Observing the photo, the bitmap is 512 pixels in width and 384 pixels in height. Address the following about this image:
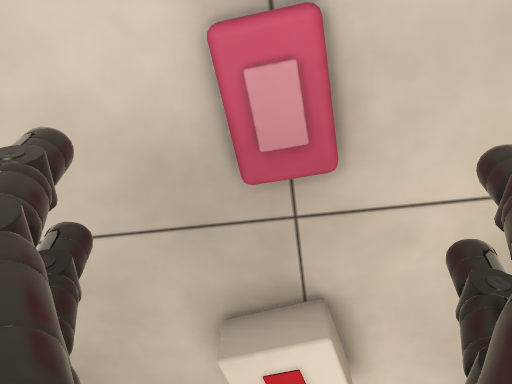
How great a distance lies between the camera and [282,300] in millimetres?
352

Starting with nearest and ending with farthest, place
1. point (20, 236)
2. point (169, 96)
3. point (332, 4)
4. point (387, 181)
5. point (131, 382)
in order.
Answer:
point (20, 236), point (332, 4), point (169, 96), point (387, 181), point (131, 382)

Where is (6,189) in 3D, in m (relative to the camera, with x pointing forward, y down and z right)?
(0.086, -0.001, -0.056)

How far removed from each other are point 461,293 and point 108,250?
0.935ft

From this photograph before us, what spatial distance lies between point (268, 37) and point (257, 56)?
0.01 metres

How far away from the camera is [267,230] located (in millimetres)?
316

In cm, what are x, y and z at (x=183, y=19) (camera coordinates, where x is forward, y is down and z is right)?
(24.2, -10.9, -4.6)

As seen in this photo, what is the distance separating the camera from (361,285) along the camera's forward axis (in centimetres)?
33.9

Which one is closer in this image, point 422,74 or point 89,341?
point 422,74

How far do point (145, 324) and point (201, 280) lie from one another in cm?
8.3

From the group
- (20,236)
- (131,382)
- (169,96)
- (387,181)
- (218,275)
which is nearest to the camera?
(20,236)

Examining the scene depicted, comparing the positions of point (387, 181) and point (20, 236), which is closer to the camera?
point (20, 236)

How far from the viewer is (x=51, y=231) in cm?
13.9

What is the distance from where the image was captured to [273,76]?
9.08 inches

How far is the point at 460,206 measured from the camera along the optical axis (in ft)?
0.97

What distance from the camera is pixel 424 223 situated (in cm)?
30.6

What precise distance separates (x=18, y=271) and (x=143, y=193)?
246mm

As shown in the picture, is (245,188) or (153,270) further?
(153,270)

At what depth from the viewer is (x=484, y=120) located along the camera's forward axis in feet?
0.87

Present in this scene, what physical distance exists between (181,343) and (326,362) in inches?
5.94

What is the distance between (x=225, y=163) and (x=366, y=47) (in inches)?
4.92

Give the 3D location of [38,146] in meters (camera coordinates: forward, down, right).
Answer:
(0.109, -0.013, -0.062)

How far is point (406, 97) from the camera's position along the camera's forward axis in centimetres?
25.9
